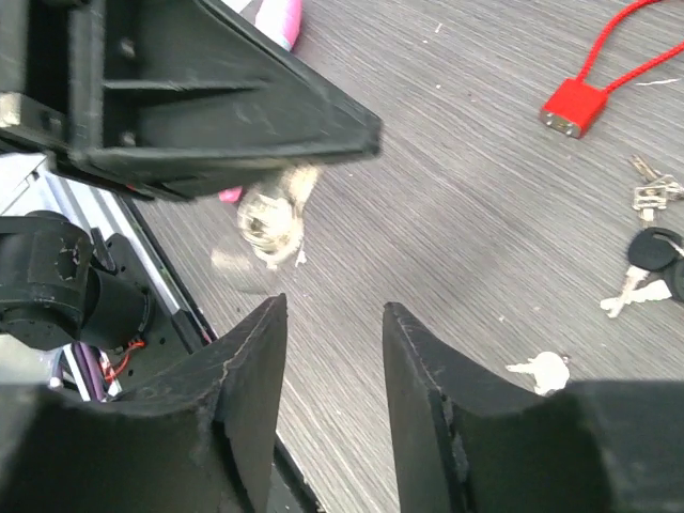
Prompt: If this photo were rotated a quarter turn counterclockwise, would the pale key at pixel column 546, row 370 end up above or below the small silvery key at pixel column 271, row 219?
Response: above

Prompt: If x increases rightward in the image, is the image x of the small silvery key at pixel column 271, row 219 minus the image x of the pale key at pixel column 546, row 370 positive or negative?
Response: negative

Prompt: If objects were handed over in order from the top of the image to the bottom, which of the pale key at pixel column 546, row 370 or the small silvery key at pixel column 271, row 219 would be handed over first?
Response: the small silvery key

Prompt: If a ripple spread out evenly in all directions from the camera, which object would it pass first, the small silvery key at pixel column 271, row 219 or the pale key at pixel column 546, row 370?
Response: the small silvery key

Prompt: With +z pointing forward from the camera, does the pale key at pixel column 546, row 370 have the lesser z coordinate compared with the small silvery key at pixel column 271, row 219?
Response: no

